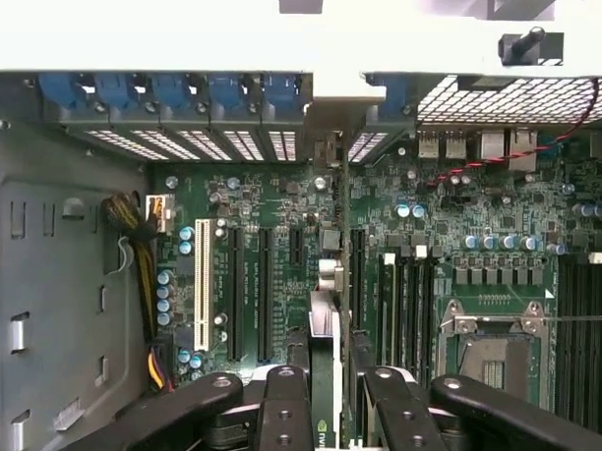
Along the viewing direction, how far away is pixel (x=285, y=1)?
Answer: 0.253m.
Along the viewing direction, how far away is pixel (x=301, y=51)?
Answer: 0.112m.
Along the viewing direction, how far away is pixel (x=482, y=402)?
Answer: 0.091m.
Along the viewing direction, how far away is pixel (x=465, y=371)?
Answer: 0.261m.
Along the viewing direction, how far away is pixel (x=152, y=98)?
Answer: 0.150m.
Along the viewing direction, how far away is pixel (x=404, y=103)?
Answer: 0.149m.
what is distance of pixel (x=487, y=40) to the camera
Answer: 0.113m.
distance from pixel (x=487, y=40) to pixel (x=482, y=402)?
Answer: 0.100m.
